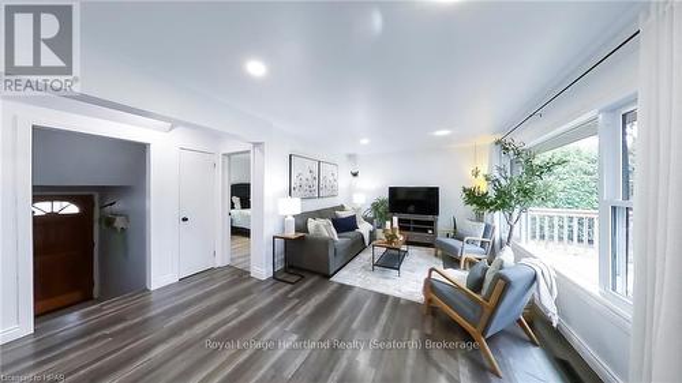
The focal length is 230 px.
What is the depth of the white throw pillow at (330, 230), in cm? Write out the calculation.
Edge pixels: (323, 218), (335, 240)
Actual size ≈ 40.5 cm
Apparent size = √((335 - 323)² + (240 - 218)²) = 25 px
Depth = focal length · actual size / apparent size = 230 · 40.5 / 25 = 372.6 cm
